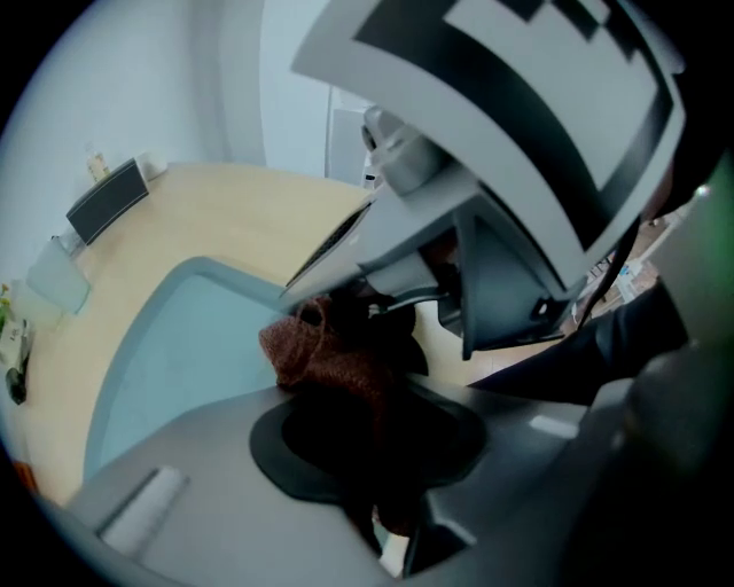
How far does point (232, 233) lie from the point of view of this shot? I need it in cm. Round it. 17 cm
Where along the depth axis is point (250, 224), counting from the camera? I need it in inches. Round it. 7 in
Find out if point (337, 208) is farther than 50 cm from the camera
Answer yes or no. no
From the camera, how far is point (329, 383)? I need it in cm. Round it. 7 cm
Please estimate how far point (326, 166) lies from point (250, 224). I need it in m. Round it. 1.32 m
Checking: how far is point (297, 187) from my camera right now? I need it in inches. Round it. 10 in
